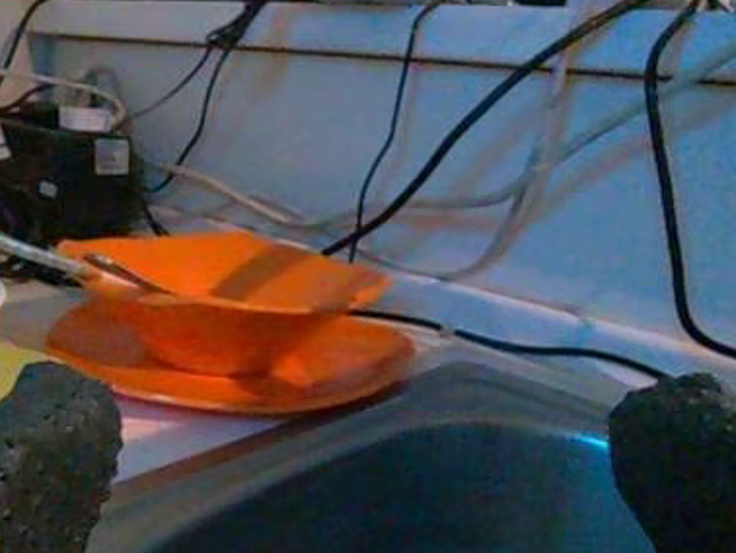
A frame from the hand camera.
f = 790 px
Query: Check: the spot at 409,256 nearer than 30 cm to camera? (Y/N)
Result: N
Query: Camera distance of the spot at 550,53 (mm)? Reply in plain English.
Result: Looking through the camera, the spot at 550,53 is about 489 mm away.
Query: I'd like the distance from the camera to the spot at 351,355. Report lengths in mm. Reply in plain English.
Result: The range from the camera to the spot at 351,355 is 483 mm.
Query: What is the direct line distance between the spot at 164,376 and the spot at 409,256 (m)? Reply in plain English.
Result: Taking depth into account, the spot at 164,376 and the spot at 409,256 are 0.243 m apart.
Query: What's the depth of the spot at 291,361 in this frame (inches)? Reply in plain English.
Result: In this image, the depth of the spot at 291,361 is roughly 18.4 in.
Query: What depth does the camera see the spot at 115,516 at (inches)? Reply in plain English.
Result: The spot at 115,516 is at a depth of 11.6 in.
